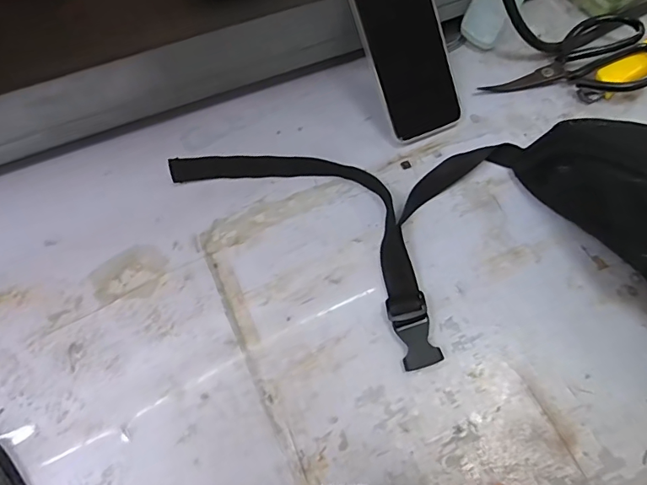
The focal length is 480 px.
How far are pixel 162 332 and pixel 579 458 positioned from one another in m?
0.329

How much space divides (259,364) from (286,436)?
0.056 metres

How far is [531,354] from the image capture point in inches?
14.68

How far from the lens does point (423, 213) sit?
1.416 feet

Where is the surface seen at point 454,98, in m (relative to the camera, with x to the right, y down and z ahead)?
(0.130, -0.143, 0.463)

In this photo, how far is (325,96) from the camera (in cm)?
49.4

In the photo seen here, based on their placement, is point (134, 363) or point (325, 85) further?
point (325, 85)

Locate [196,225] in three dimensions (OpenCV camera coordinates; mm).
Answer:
(-109, -15, 439)

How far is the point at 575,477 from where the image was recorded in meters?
0.337

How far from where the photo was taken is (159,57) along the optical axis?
16.59 inches

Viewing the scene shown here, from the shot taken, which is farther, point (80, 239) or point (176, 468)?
point (80, 239)

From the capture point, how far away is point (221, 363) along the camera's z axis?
38.6 cm

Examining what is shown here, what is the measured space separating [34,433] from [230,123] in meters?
0.300

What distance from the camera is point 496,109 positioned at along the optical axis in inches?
18.97

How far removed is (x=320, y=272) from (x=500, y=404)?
17.6 centimetres

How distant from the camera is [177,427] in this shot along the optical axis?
37.0 centimetres

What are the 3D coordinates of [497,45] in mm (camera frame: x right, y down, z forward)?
(197, -222, 522)

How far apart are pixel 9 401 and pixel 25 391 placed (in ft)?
0.038

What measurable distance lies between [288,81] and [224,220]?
0.165m

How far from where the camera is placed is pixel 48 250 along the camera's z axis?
0.437m

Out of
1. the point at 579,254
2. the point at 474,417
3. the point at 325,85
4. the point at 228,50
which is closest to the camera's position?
the point at 474,417

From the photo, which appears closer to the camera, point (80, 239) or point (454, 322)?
point (454, 322)

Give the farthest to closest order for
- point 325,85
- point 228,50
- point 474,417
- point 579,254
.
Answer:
point 325,85
point 228,50
point 579,254
point 474,417
